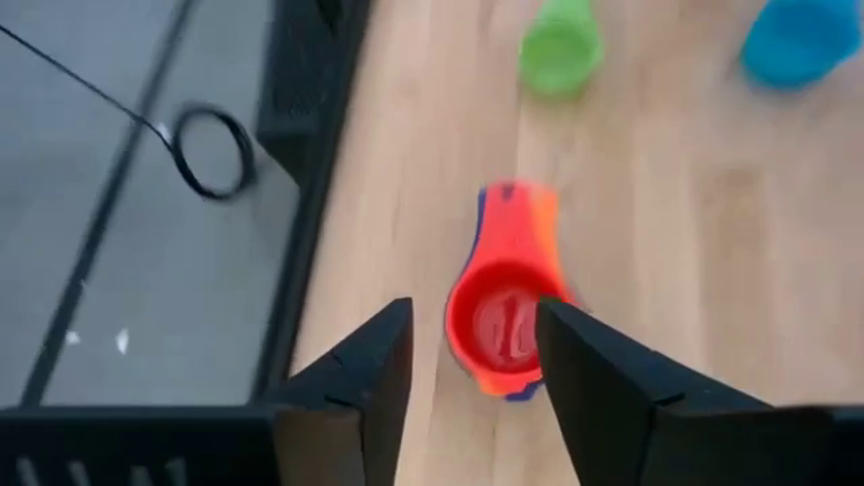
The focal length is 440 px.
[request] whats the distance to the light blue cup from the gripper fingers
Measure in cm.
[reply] approximately 42.2 cm
